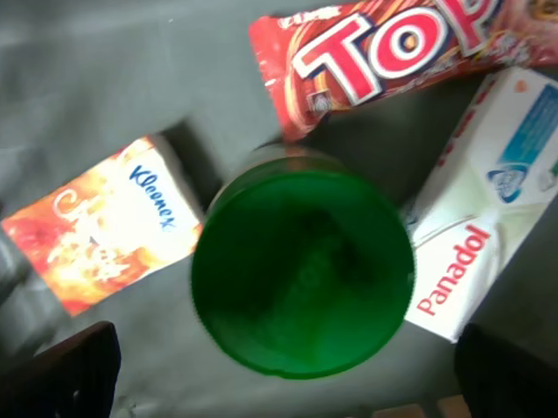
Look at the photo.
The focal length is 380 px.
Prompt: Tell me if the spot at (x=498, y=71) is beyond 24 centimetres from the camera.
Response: Nope.

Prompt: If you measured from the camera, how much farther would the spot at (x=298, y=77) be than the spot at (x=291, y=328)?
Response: By about 4.3 centimetres.

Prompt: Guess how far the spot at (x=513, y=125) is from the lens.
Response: I'd say 15.5 centimetres.

